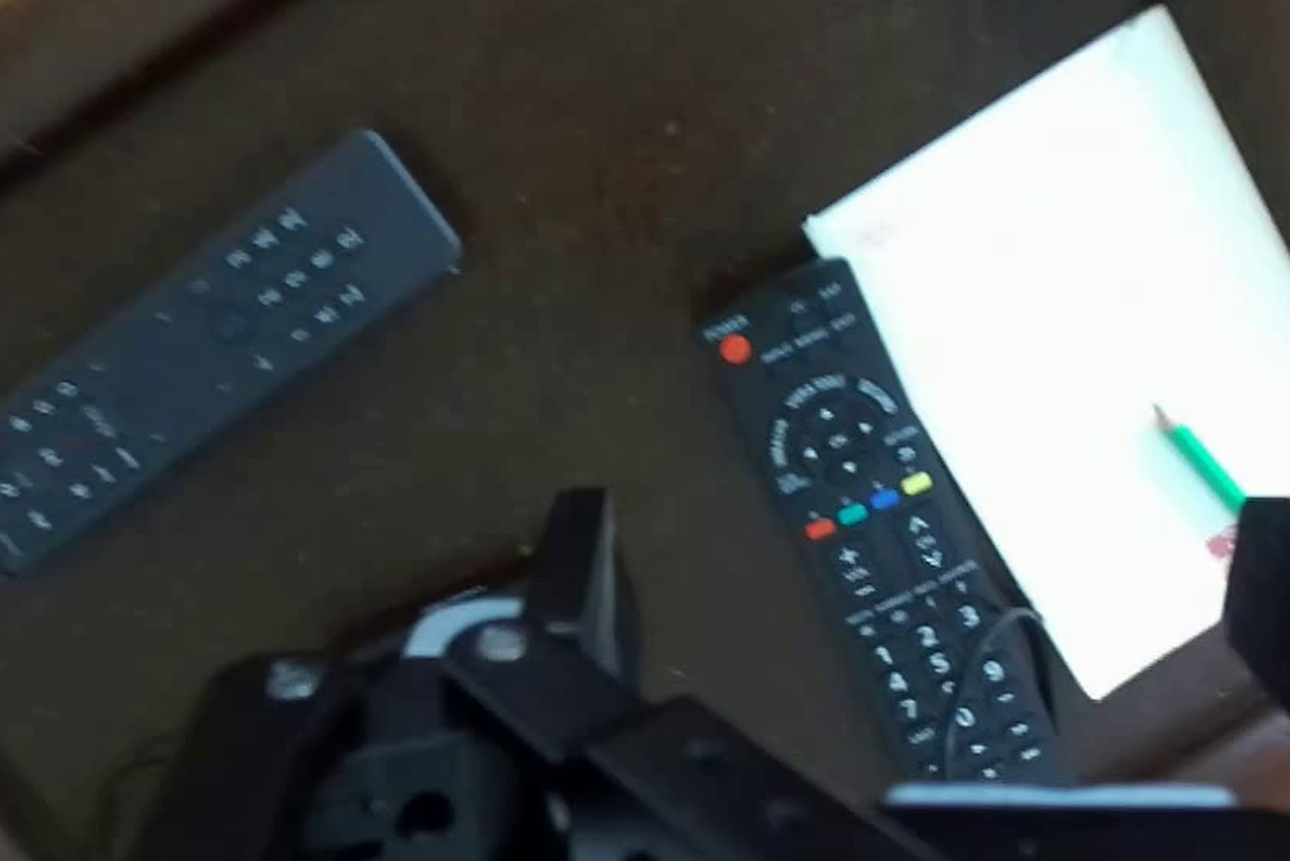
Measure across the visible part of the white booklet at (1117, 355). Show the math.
Real size ≈ 12.5 cm
Opposite edges: (945, 460), (1287, 253)
Size in pixels = √((1287 - 945)² + (460 - 253)²) = 400 px
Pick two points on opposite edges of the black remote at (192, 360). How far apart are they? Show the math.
Real size ≈ 4.5 cm
Opposite edges: (143, 291), (234, 419)
Size in pixels = √((234 - 143)² + (419 - 291)²) = 157 px
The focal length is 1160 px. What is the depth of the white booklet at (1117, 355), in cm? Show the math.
Depth = focal length × real size / size in pixels = 1160 × 12.5 / 400 = 36.2 cm
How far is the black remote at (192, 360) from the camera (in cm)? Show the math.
Depth = focal length × real size / size in pixels = 1160 × 4.5 / 157 = 33.2 cm
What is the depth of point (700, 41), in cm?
35.0
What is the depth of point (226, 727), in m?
0.100
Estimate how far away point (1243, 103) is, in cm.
35.1
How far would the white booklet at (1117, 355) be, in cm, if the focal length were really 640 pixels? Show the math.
Depth = focal length × real size / size in pixels = 640 × 12.5 / 400 = 20.0 cm
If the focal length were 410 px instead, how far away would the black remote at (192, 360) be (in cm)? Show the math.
Depth = focal length × real size / size in pixels = 410 × 4.5 / 157 = 11.8 cm
